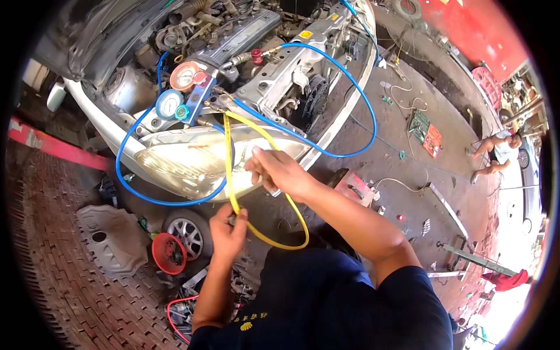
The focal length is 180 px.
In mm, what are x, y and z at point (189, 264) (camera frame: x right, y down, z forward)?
(-813, 809, 1326)

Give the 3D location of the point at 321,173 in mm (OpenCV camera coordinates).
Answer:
(359, -14, 1497)

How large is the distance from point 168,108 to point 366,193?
1302mm

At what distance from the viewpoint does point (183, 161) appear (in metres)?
0.373

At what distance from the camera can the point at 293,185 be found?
0.316m

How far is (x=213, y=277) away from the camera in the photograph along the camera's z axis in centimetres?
35.1

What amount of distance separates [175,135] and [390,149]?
1840mm

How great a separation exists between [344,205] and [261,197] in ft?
3.699

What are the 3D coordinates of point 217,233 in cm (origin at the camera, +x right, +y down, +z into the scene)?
(-13.3, 12.5, 35.5)

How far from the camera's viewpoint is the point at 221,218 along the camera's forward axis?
361mm

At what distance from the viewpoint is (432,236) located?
1356mm

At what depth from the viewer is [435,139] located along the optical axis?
5.017 feet

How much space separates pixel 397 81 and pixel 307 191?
230.8 centimetres

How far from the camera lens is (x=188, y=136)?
1.246ft

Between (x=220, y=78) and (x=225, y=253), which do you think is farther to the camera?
(x=220, y=78)

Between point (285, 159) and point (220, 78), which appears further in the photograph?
point (220, 78)

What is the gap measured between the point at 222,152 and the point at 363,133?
60.72 inches

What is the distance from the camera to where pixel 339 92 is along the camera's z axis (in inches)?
64.06

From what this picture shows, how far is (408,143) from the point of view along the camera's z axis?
1.561 meters

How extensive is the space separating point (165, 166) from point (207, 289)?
0.316 metres
